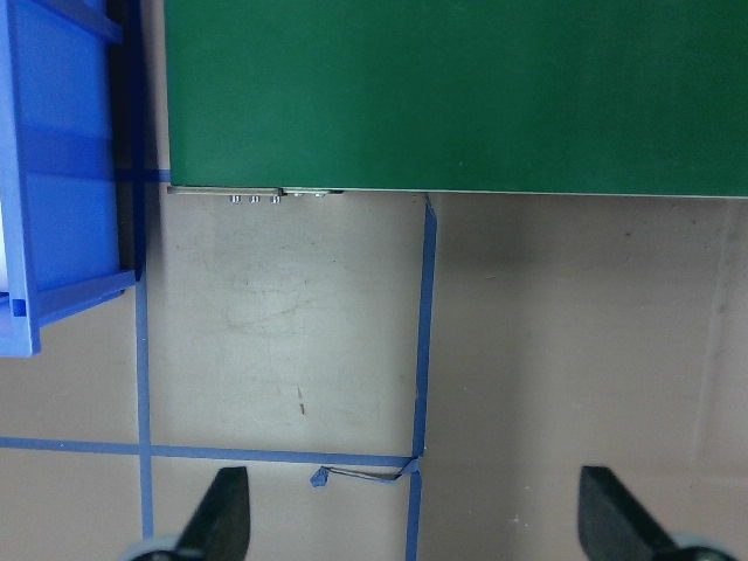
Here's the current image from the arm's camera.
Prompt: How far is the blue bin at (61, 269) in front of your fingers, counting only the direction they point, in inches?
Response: around 8.2 in

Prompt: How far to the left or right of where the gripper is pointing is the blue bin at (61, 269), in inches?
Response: 8.9 in to the left

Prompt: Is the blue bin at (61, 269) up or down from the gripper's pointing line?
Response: up

